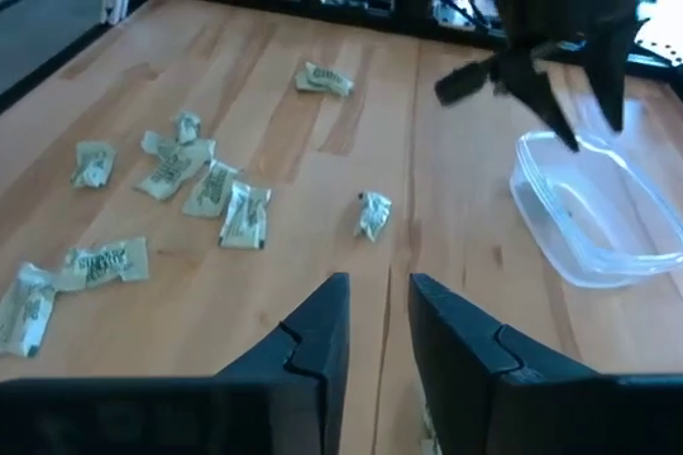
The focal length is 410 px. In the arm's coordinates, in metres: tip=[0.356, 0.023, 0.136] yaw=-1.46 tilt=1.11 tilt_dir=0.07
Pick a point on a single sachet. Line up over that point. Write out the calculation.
Single sachet: pixel (376, 214)
Spot straight below the gripper: (348, 451)
Error right in the picture ≈ 0.022 m
Error up in the picture ≈ 0.168 m
Picture right, in the arm's axes = (cos(yaw), sin(yaw)) = (cos(-1.46), sin(-1.46)) = (0.111, -0.994)
Picture up, in the arm's axes = (-sin(yaw), cos(yaw)) = (0.994, 0.111)
Move = error right · picture right + error up · picture up = 0.022 · (0.111, -0.994) + 0.168 · (0.994, 0.111) = (0.169, -0.003) m
New position = tip + move = (0.356, 0.023) + (0.169, -0.003) = (0.525, 0.020) m
Distance to move = √(0.169² + (-0.003)²) = 0.169 m
Lined up already (within 0.02 m)? 0.169 ≥ 0.02, so no
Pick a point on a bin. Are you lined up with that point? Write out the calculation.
Bin: pixel (598, 215)
Spot straight below the gripper: (348, 451)
Error right in the picture ≈ 0.224 m
Error up in the picture ≈ 0.194 m
Picture right, in the arm's axes = (cos(yaw), sin(yaw)) = (cos(-1.46), sin(-1.46)) = (0.111, -0.994)
Picture up, in the arm's axes = (-sin(yaw), cos(yaw)) = (0.994, 0.111)
Move = error right · picture right + error up · picture up = 0.224 · (0.111, -0.994) + 0.194 · (0.994, 0.111) = (0.218, -0.201) m
New position = tip + move = (0.356, 0.023) + (0.218, -0.201) = (0.574, -0.178) m
Distance to move = √(0.218² + (-0.201)²) = 0.297 m
Lined up (within 0.02 m)? 0.297 ≥ 0.02, so no
